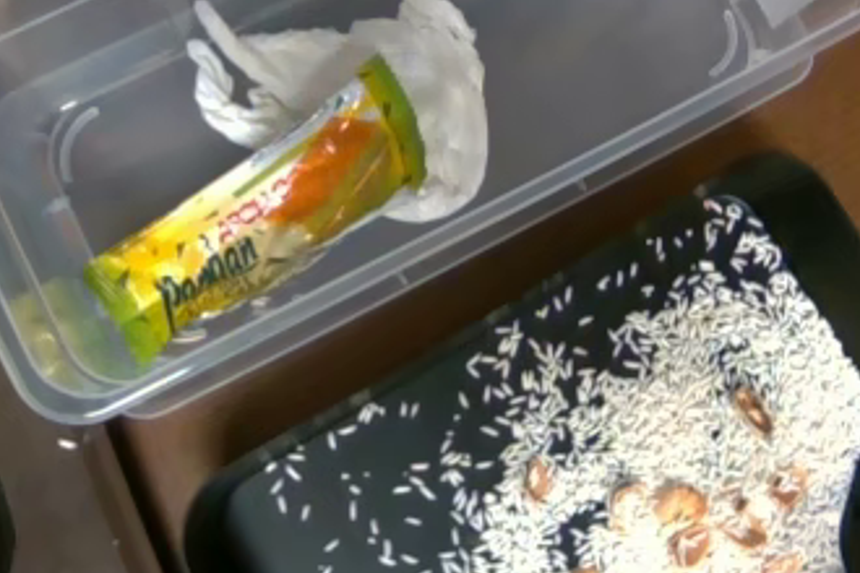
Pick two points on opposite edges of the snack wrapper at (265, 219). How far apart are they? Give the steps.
True size ≈ 4.3 cm
Endpoints: (230, 169), (299, 267)
Size in pixels = √((299 - 230)² + (267 - 169)²) = 120 px
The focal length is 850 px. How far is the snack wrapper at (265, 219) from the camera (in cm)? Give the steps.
Distance from the camera = focal length × true size / size in pixels = 850 × 4.3 / 120 = 30.5 cm
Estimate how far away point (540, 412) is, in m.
0.335
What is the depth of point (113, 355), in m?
0.283
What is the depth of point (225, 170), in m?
0.338
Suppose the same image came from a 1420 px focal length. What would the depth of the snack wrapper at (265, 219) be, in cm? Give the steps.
Distance from the camera = focal length × true size / size in pixels = 1420 × 4.3 / 120 = 50.9 cm
